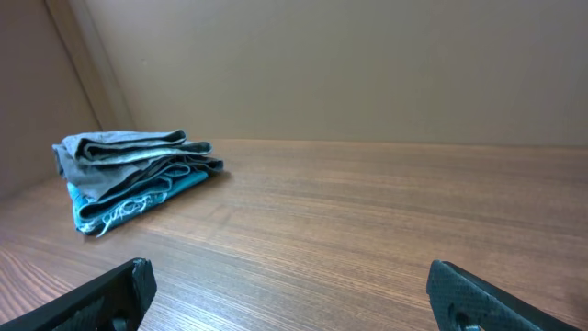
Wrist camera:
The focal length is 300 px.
Prompt: Find the distance between point (326, 14) and the camera.
(A) 545 millimetres
(B) 318 millimetres
Response: (A)

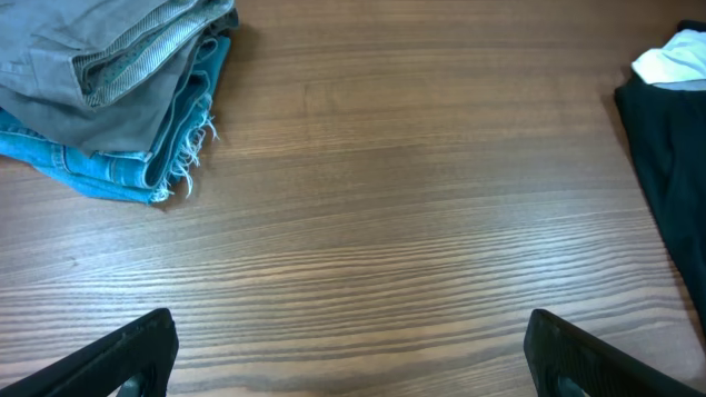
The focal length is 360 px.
Prompt: Find the distance between point (453, 341) and the camera.
(A) 678 millimetres
(B) 393 millimetres
Response: (B)

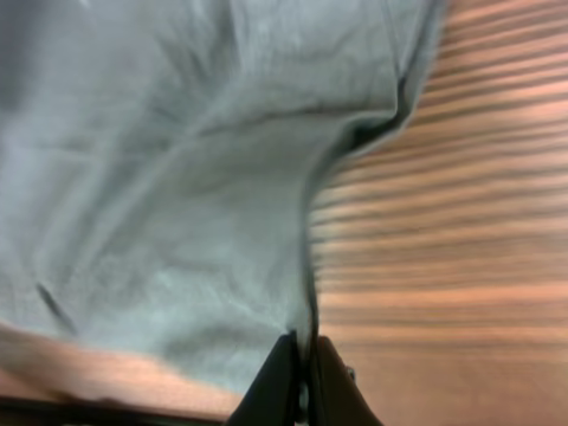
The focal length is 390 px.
Prompt: Find the distance between point (495, 27) and the camera.
(A) 99 millimetres
(B) 185 millimetres
Response: (A)

